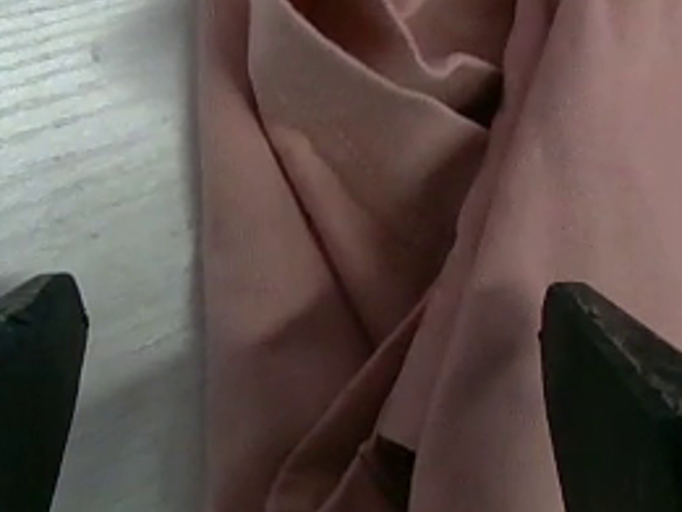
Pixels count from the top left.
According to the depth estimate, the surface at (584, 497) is 0.124 m from the camera.
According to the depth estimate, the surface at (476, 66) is 0.168 m from the camera.
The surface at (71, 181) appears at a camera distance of 0.162 m.
